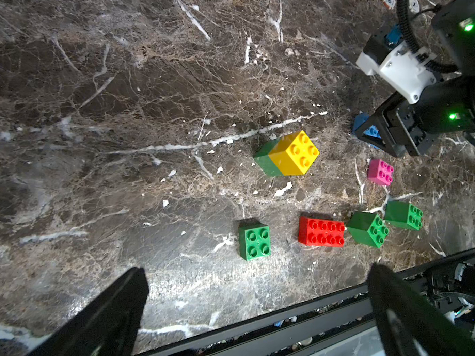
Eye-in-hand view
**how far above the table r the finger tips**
17.6 cm

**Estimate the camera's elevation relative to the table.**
26.8 cm

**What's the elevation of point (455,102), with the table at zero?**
15.3 cm

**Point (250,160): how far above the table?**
0.0 cm

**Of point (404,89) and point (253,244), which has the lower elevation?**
point (253,244)

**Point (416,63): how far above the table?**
12.4 cm

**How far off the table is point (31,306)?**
0.0 cm

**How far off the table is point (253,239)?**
2.1 cm

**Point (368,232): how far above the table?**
3.7 cm

